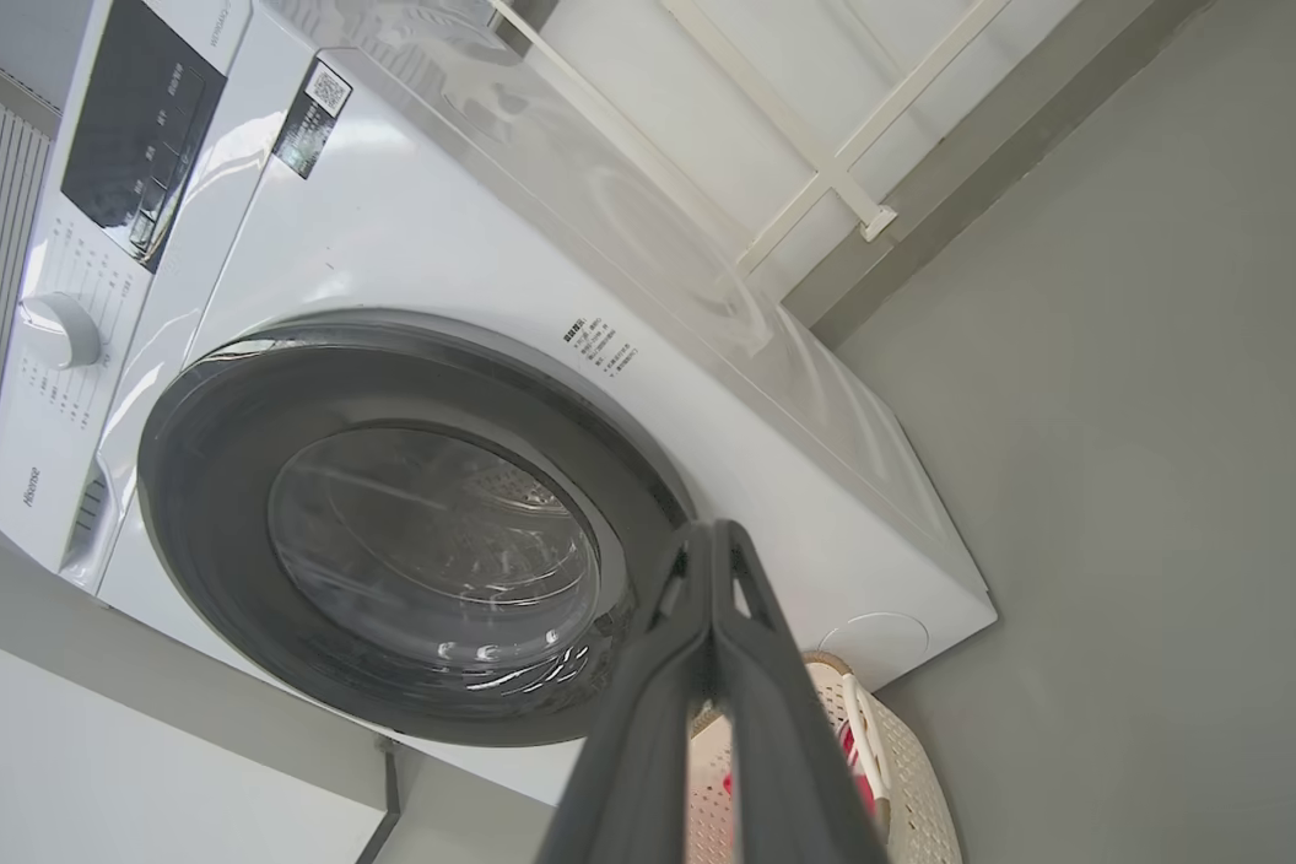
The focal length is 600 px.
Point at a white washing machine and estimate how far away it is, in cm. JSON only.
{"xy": [404, 366], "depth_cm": 39.8}
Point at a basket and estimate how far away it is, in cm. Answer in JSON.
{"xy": [922, 842], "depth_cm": 45.0}
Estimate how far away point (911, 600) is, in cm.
56.7
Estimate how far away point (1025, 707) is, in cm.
54.6
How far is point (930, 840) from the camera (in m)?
0.461
